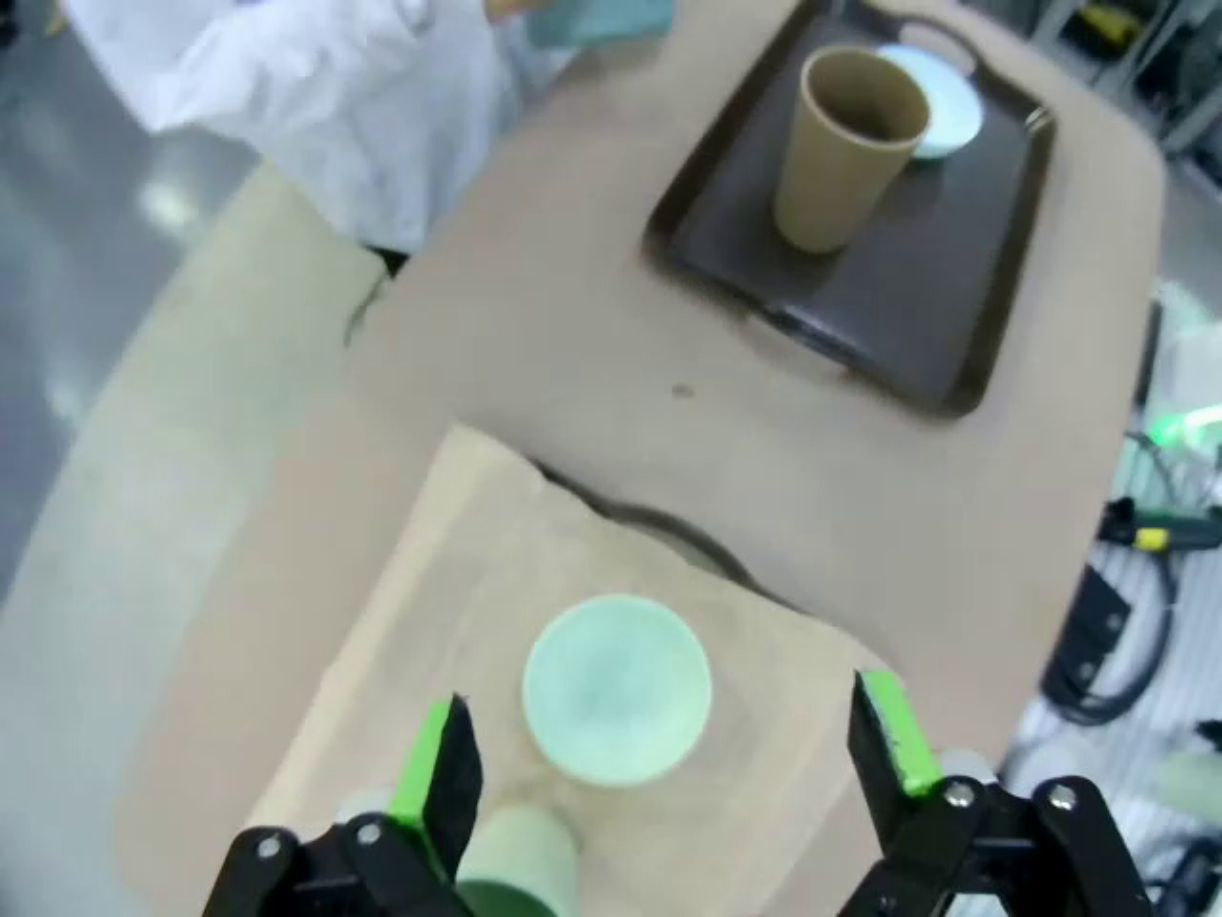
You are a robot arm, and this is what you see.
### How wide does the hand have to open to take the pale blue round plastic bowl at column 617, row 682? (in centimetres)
11.4 centimetres

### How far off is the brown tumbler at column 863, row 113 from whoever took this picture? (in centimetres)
42.7 centimetres

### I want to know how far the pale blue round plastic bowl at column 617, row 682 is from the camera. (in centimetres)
40.8 centimetres

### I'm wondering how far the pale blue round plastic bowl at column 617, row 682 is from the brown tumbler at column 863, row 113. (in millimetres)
421 millimetres

